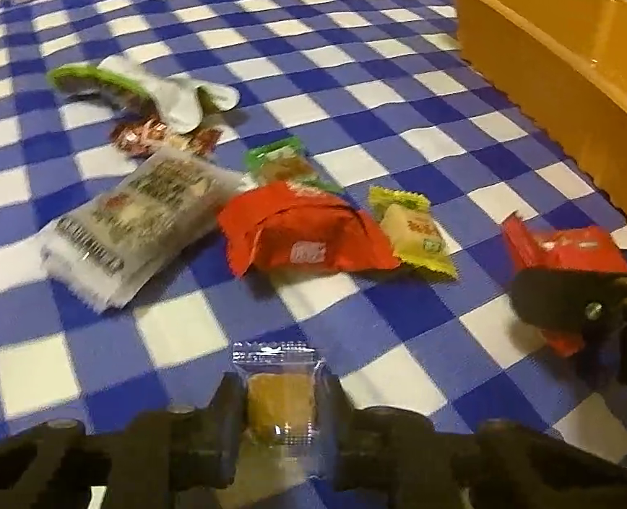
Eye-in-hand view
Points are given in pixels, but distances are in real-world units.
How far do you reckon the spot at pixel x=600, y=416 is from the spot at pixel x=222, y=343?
About 5.6 inches apart.
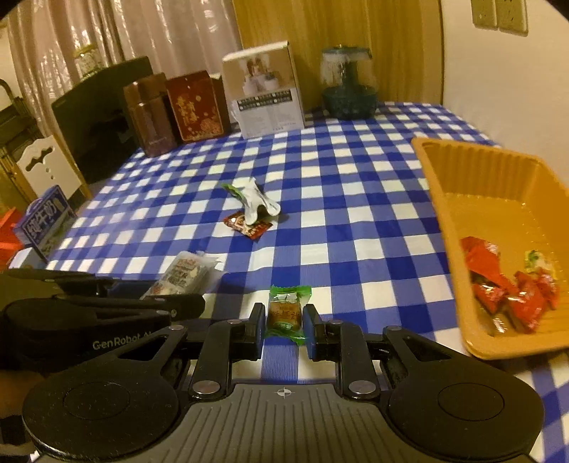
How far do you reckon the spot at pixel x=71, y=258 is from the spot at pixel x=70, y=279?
About 10.7 inches apart.
